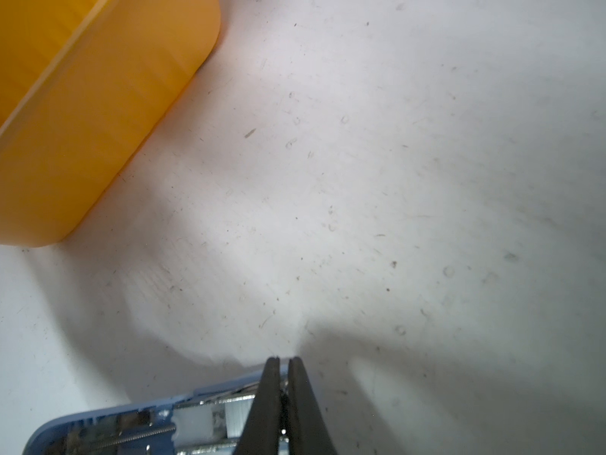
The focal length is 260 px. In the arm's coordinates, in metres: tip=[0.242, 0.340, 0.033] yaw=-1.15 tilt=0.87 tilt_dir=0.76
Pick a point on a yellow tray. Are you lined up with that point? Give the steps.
Yellow tray: at (54, 82)
Spot straight below the gripper: (298, 361)
Error right in the image ≈ -0.098 m
Error up in the image ≈ 0.119 m
Image right, in the arm's axes = (cos(yaw), sin(yaw)) = (cos(-1.15), sin(-1.15)) = (0.408, -0.913)
Image up, in the arm's axes = (-sin(yaw), cos(yaw)) = (0.913, 0.408)
Move = error right × image right + error up × image up = -0.098 × (0.408, -0.913) + 0.119 × (0.913, 0.408) = (0.069, 0.138) m
New position = tip + move = (0.242, 0.340) + (0.069, 0.138) = (0.311, 0.478) m
Length of the move = √(0.069² + 0.138²) = 0.154 m
Lined up (within 0.02 m)? 0.154 ≥ 0.02, so no
